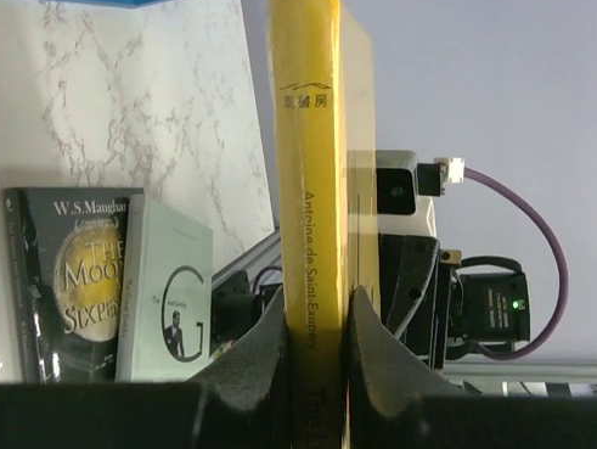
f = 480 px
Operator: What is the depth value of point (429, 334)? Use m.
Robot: Around 0.297 m.
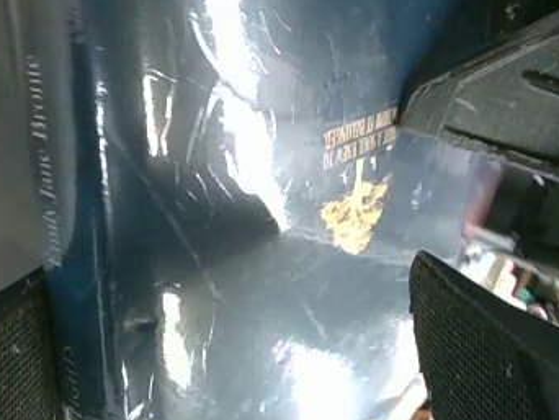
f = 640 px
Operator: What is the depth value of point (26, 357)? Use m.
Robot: Around 0.109 m.
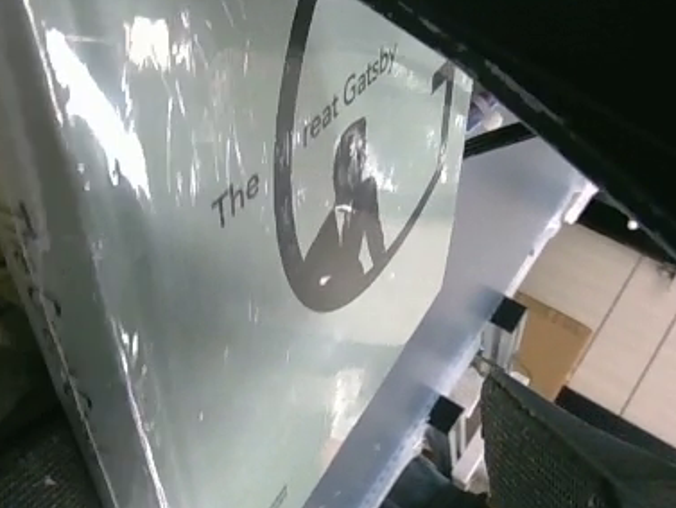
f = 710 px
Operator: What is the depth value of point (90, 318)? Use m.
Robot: Around 0.095 m.
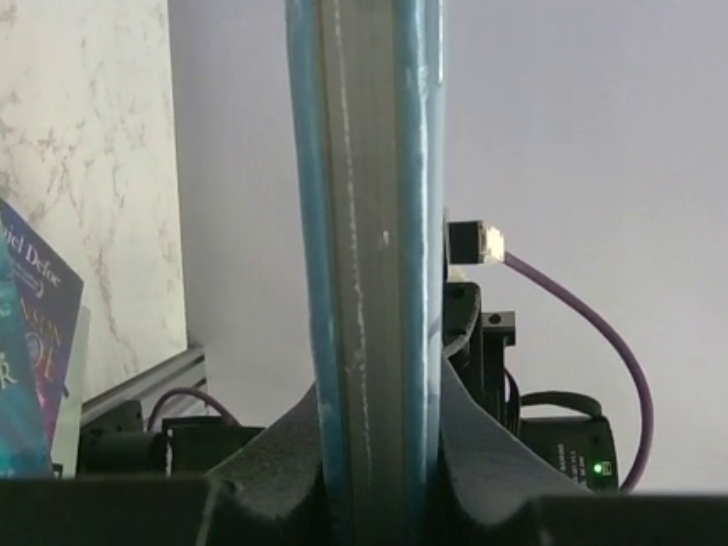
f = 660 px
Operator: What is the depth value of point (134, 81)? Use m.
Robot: Around 0.686 m.
